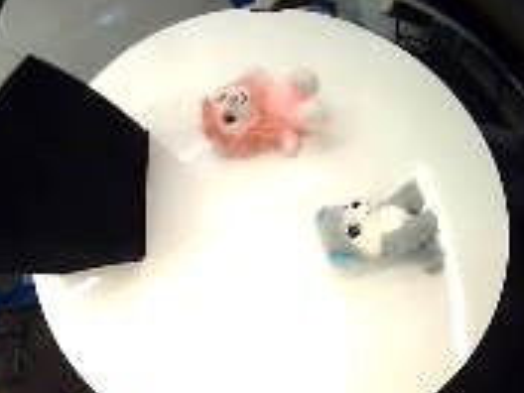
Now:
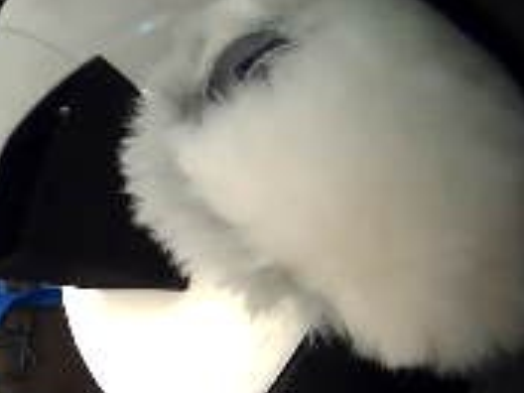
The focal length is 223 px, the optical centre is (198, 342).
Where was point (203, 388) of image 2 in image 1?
[171, 359]
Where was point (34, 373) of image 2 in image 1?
[29, 373]
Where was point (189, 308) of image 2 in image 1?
[149, 279]
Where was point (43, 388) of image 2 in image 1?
[39, 387]
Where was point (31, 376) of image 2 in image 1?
[27, 377]
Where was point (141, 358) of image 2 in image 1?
[111, 336]
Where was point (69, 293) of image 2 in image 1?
[42, 282]
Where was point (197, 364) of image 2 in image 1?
[163, 335]
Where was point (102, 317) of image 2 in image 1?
[73, 300]
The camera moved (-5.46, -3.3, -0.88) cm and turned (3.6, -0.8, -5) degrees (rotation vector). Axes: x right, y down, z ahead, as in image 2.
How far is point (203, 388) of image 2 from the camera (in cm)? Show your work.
Match in image 1: (171, 359)
Lens distortion: small
Without the rotation = (171, 359) rotated by (-3.6, 0.8, 5) degrees = (172, 371)
Disparity in x = 172 − 203 = -31 px
Pixels from centre = 172 − 198 = -26 px
Depth = (focal length × move right − pixels from centre × move ahead) ÷ disparity = (223 × (-5.46) − (-26) × (-0.88)) ÷ (-31) = (-1217.58 − 22.88) ÷ (-31) = -1240.46 ÷ (-31) = 40.0 cm
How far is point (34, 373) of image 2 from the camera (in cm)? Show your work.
Match in image 1: (29, 373)
Lens distortion: too large to triangulate
Depth ≈ 220.5 cm
